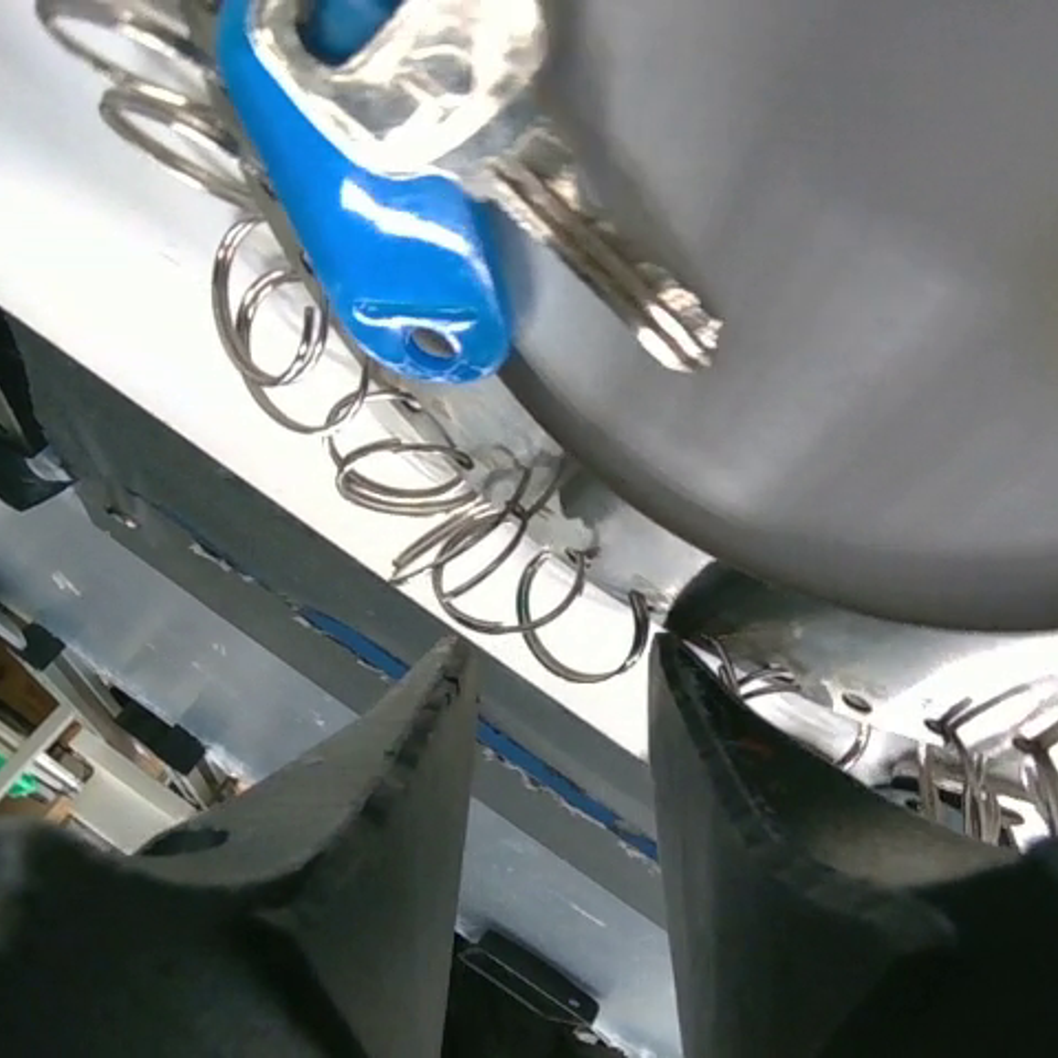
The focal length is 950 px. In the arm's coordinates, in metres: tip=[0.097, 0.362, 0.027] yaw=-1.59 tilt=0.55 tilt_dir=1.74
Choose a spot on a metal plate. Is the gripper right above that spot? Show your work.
Metal plate: at (889, 166)
Where the gripper would land: (606, 586)
Error right in the image ~ 0.024 m
Error up in the image ~ 0.086 m
Image right, in the arm's axes = (cos(yaw), sin(yaw)) = (cos(-1.59), sin(-1.59)) = (-0.019, -1.000)
Image up, in the arm's axes = (-sin(yaw), cos(yaw)) = (1.000, -0.019)
Move = error right * image right + error up * image up = 0.024 * (-0.019, -1.000) + 0.086 * (1.000, -0.019) = (0.086, -0.026) m
New position = tip + move = (0.097, 0.362) + (0.086, -0.026) = (0.183, 0.336) m
Distance to move = sqrt(0.086**2 + (-0.026)**2) = 0.090 m
Lined up (within 0.02 m)? 0.090 >= 0.02, so no
